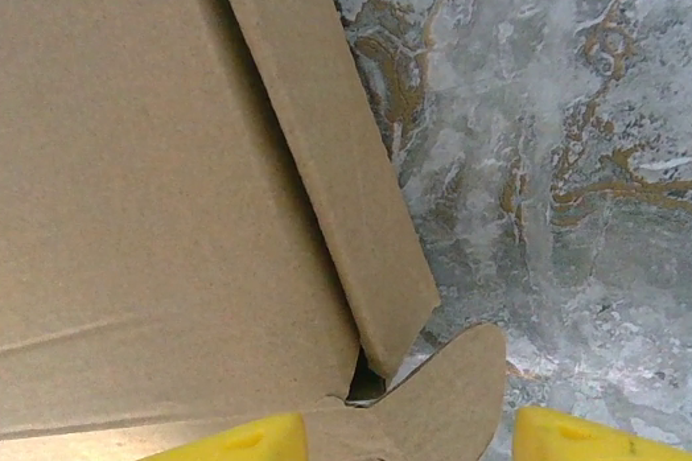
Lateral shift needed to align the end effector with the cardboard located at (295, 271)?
Probably 2.4 cm to the left.
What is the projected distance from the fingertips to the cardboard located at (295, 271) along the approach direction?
It's 2.8 cm.
